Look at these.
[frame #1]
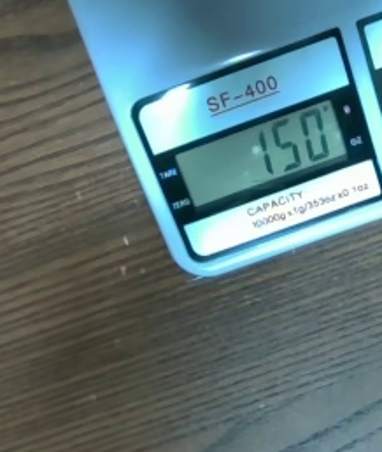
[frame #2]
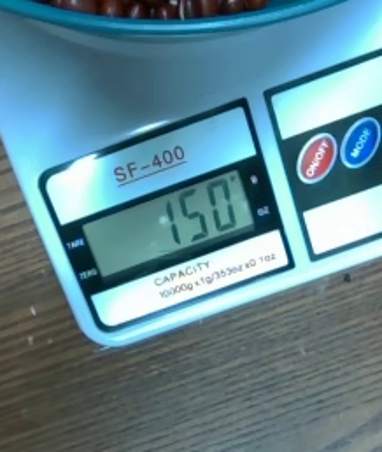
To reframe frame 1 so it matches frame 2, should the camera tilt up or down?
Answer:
Up.
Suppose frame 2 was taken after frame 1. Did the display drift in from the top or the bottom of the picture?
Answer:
The top.
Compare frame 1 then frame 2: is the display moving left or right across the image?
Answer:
Left.
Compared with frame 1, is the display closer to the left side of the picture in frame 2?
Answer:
Yes.
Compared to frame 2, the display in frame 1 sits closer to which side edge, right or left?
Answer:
Right.
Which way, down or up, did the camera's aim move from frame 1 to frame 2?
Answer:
Up.
